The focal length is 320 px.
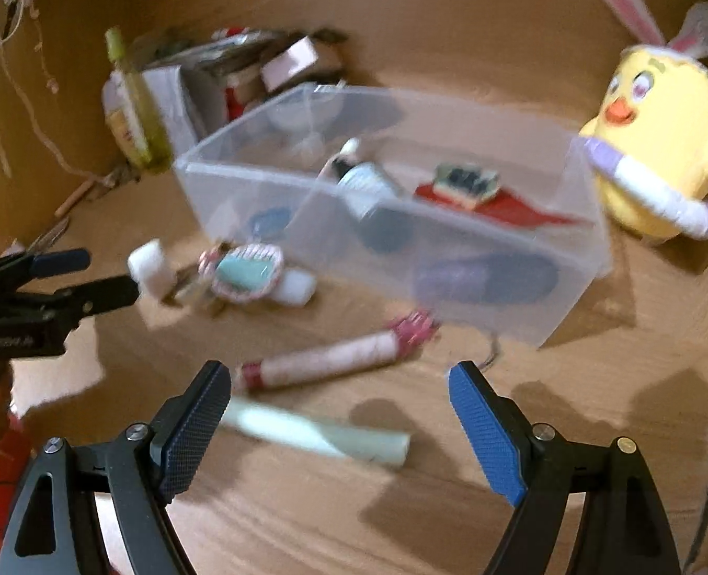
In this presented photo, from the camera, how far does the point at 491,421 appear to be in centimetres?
8.0

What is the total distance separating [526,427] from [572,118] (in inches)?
14.23

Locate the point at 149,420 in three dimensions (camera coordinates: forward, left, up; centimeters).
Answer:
(14.8, 11.7, -7.8)

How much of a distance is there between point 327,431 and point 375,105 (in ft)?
0.842

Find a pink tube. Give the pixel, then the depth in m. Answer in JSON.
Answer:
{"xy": [328, 359], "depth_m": 0.156}

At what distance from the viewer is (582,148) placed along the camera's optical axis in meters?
0.170

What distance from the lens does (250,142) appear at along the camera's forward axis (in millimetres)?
236

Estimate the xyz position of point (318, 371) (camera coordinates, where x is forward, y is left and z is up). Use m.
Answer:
(0.155, 0.017, -0.041)

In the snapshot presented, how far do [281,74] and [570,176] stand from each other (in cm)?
30.9

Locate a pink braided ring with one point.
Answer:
(244, 273)

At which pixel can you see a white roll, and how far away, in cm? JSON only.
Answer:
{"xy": [148, 267], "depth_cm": 18.1}

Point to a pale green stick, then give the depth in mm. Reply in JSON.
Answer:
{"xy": [323, 432], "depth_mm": 132}

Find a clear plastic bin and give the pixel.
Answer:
(448, 260)

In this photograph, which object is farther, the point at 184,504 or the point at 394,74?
the point at 394,74

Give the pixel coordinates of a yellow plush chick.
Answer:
(658,145)

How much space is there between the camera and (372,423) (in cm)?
14.5

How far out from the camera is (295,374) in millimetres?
154

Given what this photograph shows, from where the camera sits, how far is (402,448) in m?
0.123

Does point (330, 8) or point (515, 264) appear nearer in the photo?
point (515, 264)

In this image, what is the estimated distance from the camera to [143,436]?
6.3cm

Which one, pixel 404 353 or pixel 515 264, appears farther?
pixel 404 353

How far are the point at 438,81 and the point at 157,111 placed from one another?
34.8 centimetres

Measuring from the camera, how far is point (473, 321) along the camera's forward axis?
17.2cm
